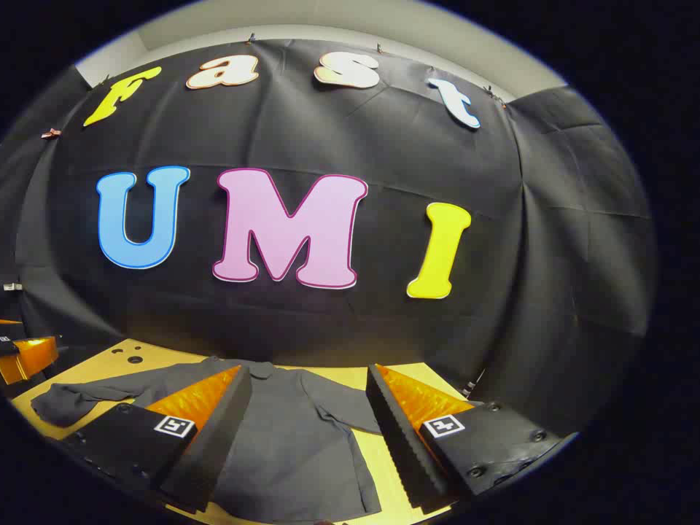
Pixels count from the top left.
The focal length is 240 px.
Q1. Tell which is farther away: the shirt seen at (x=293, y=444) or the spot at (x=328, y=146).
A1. spot at (x=328, y=146)

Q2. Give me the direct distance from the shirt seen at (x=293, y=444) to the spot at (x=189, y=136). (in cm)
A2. 85.5

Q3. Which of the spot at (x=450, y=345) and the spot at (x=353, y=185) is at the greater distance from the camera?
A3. spot at (x=450, y=345)

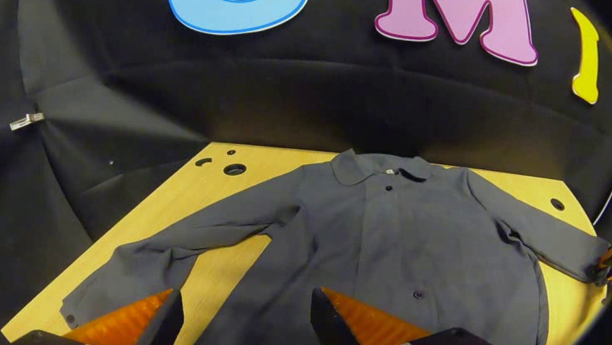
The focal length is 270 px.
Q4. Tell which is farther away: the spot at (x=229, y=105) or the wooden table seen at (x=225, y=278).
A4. spot at (x=229, y=105)

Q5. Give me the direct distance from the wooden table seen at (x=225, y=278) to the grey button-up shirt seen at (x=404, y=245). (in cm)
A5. 27.0

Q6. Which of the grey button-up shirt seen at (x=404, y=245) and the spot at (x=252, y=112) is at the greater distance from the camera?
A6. spot at (x=252, y=112)

